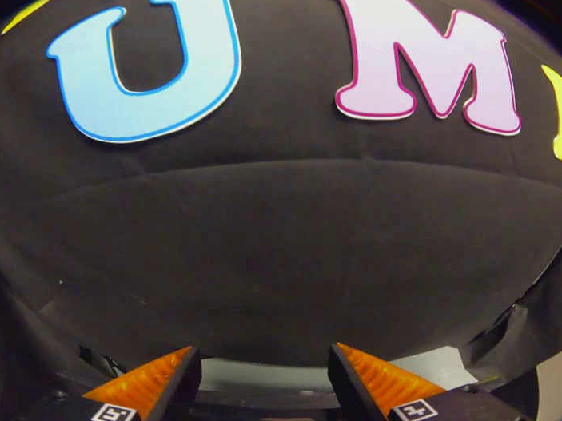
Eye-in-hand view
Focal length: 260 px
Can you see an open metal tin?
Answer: nope
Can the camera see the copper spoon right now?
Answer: nope
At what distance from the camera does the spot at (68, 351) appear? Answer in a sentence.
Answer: The distance from the camera to the spot at (68, 351) is 52.6 cm.
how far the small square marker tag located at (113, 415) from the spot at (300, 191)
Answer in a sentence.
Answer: distance from the small square marker tag located at (113, 415) to the spot at (300, 191) is roughly 36.7 cm
